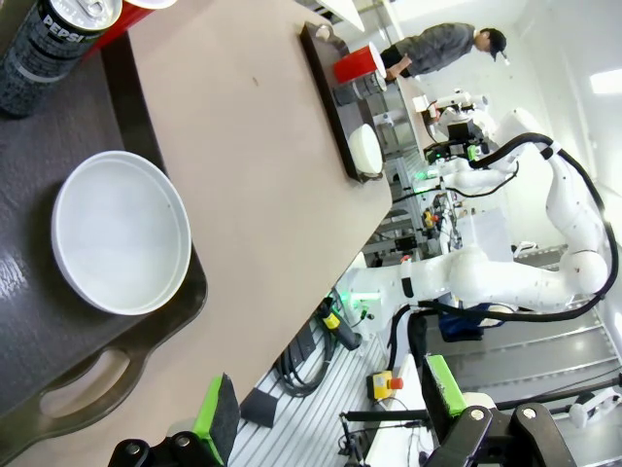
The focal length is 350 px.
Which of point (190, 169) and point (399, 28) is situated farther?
point (399, 28)

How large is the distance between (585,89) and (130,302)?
14.881ft

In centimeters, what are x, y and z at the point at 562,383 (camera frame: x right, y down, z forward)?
(285.4, 157.1, 290.9)

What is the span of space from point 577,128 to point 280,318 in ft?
14.653

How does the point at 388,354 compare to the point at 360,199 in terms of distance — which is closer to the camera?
the point at 360,199

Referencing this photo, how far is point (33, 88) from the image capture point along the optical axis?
167 millimetres

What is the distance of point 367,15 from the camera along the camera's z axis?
3.121 m

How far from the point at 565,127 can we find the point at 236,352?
4.571 meters

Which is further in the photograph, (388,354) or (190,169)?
(388,354)

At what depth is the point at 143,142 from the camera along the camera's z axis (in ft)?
0.942

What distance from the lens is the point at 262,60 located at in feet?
1.814

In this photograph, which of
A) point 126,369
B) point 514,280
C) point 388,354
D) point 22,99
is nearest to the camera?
point 22,99

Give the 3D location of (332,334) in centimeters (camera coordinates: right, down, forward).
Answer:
(7.5, 23.6, 87.4)

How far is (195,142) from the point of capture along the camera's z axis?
0.394 metres

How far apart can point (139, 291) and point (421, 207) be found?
2.619 meters

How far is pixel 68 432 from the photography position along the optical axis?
0.181 metres

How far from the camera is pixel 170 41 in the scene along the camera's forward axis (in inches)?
14.34

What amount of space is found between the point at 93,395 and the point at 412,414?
0.672m

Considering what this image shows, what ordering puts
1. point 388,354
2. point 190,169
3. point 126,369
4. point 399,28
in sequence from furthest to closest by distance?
1. point 399,28
2. point 388,354
3. point 190,169
4. point 126,369

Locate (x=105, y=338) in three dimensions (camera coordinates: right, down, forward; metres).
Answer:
(-0.159, 0.078, 0.246)

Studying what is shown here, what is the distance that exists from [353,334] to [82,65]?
85.2cm

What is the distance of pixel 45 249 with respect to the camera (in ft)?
0.689

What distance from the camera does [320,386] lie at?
811mm
